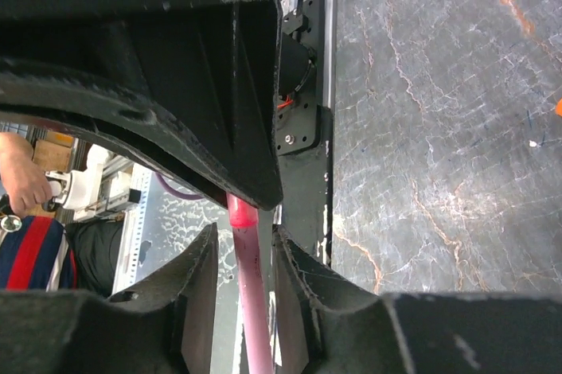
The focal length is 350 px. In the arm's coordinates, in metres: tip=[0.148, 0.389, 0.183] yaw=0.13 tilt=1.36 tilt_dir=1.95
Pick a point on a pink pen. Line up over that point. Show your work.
Pink pen: at (242, 212)
Where the gripper would land: (245, 230)
Gap right in the picture ~ 0.007 m
Gap up in the picture ~ 0.004 m
Picture right, in the arm's axes = (cos(yaw), sin(yaw)) = (cos(0.13), sin(0.13)) = (0.992, 0.130)
Picture up, in the arm's axes = (-sin(yaw), cos(yaw)) = (-0.130, 0.992)
Move = gap right * picture right + gap up * picture up = 0.007 * (0.992, 0.130) + 0.004 * (-0.130, 0.992) = (0.006, 0.005) m
Goal = tip + move = (0.148, 0.389) + (0.006, 0.005) = (0.154, 0.394) m
Length of the move = sqrt(0.006**2 + 0.005**2) = 0.008 m
Lined up before the move (within 0.02 m)? 0.008 < 0.02, so yes
